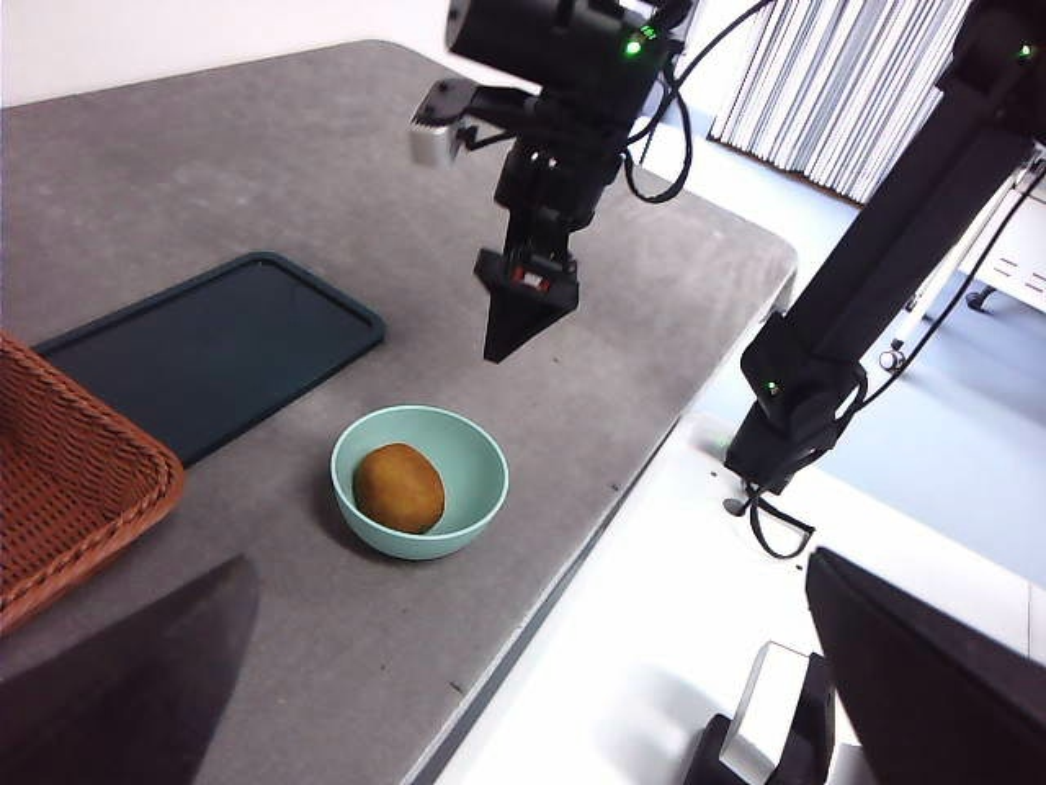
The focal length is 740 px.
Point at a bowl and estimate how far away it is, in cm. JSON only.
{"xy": [469, 462], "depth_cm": 54.8}
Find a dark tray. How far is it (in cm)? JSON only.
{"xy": [198, 360], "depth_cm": 59.8}
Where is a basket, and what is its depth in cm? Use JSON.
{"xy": [89, 481], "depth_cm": 46.7}
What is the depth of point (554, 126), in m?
0.435
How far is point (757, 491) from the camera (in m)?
0.635
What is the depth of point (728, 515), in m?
0.618
